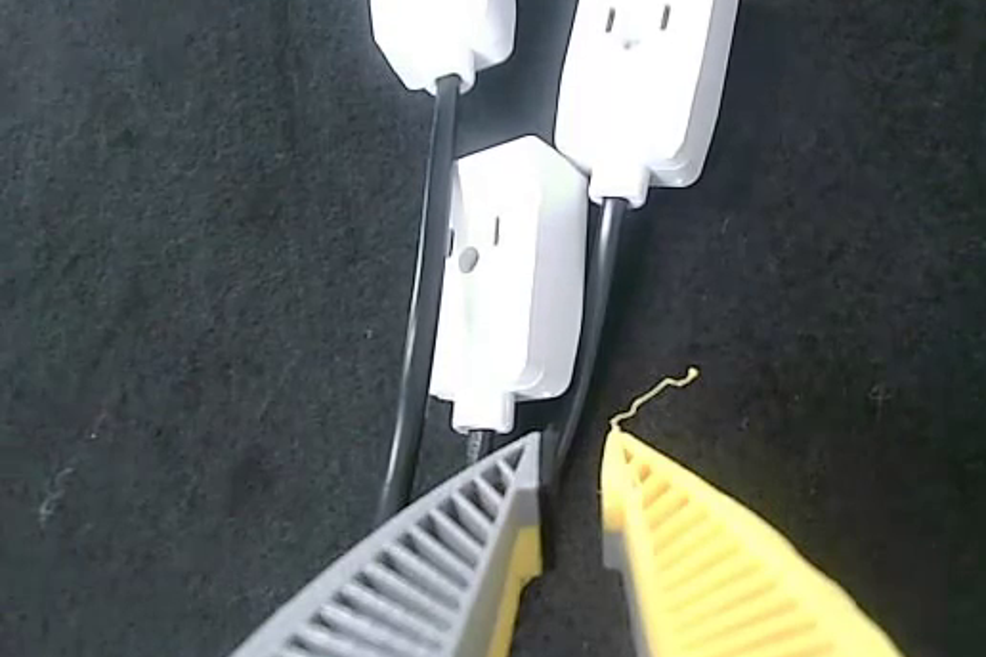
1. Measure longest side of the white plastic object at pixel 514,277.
It's about 56 mm long.
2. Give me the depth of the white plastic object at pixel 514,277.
Looks like 159 mm.
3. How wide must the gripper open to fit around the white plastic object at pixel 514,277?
Around 26 mm across.
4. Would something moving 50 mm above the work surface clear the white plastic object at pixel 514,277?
Yes.
